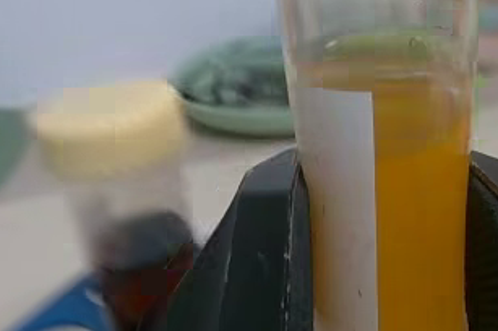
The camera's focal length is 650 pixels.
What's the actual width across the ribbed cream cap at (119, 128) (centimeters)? 3.0 centimeters
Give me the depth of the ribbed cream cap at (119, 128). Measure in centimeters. 13.5 centimeters
